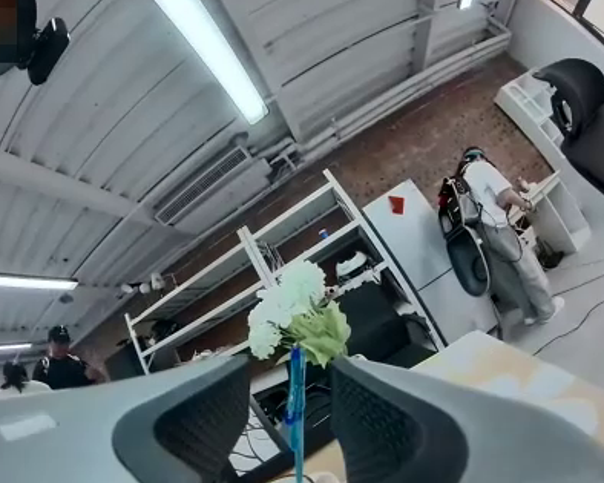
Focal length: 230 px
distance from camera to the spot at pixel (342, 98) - 2.55 metres
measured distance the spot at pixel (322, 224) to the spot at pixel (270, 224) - 0.70 metres
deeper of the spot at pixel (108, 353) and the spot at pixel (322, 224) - The spot at pixel (108, 353)
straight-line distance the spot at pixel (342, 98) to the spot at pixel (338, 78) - 0.33 metres
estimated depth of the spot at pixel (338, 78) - 2.24 metres
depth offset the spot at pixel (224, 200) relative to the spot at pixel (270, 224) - 0.42 metres
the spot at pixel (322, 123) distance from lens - 2.77 metres
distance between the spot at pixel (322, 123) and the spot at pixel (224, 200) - 1.57 metres
